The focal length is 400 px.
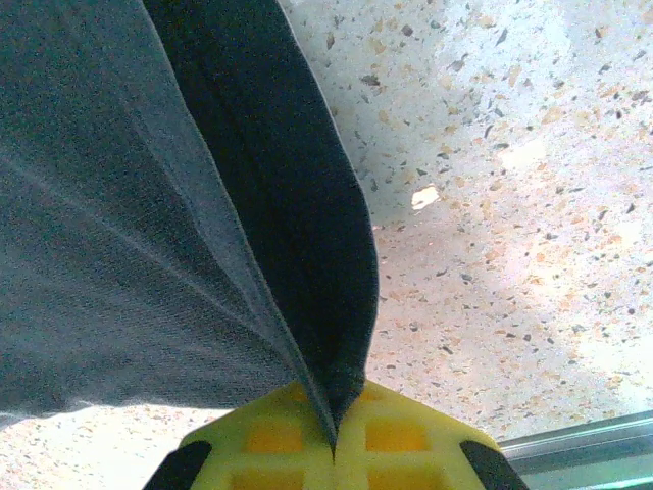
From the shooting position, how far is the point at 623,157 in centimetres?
10.2

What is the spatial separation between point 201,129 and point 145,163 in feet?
0.069

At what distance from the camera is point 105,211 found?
0.360 feet

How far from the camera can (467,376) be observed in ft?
0.484

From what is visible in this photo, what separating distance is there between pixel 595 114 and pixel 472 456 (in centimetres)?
8.7

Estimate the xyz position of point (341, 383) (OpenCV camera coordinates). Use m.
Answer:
(0.003, 0.028, 0.083)

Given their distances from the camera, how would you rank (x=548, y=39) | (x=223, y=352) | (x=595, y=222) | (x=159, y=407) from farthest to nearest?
(x=159, y=407) > (x=223, y=352) > (x=595, y=222) > (x=548, y=39)

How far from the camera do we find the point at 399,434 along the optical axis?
0.071m

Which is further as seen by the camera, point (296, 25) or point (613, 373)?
point (613, 373)

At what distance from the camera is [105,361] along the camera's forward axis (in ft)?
0.486

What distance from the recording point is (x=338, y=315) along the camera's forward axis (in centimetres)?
11.0

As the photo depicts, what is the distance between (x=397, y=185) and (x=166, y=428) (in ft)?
0.518

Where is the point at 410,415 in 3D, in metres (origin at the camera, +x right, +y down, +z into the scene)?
(0.015, 0.030, 0.071)

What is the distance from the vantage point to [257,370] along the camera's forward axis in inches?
5.27

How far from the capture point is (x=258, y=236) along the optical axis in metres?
0.104

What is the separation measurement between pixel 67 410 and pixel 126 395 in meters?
0.039

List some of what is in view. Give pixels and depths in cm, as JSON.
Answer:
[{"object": "dark hem", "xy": [305, 265], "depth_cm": 10.9}]

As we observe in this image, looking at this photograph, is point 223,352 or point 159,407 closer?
point 223,352
